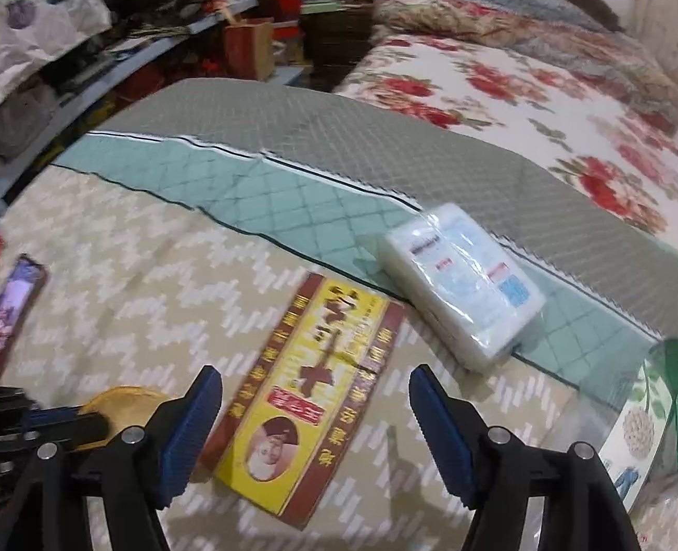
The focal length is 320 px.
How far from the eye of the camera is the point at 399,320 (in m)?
0.191

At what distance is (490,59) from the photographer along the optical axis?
2.425ft

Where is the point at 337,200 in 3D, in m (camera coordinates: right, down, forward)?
(-0.001, -0.060, 0.251)

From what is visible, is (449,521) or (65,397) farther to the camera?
(65,397)

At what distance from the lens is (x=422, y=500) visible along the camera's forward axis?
5.24 inches

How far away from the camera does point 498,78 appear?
2.092ft

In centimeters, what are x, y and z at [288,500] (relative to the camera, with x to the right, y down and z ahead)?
(-2.4, 11.6, 13.4)

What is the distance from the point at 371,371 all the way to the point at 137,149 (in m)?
0.374

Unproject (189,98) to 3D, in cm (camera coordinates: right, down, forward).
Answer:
(-23.0, -28.8, 41.3)

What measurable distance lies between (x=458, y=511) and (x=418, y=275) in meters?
0.134

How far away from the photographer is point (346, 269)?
0.213 meters

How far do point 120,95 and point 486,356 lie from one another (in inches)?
50.48

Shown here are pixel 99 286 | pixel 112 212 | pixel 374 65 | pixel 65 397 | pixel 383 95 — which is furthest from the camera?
pixel 374 65

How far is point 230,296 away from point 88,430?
0.127 meters

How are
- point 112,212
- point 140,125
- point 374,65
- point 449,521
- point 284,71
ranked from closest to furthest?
point 449,521
point 112,212
point 140,125
point 374,65
point 284,71

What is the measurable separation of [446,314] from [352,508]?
0.115 metres

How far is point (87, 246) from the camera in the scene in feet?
0.763

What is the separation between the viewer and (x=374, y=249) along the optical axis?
0.223m

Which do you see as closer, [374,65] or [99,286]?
[99,286]

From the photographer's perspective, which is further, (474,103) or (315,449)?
(474,103)

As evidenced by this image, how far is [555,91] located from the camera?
2.079 ft

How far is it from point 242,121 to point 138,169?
13.5cm

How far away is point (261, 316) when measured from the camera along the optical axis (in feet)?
0.639
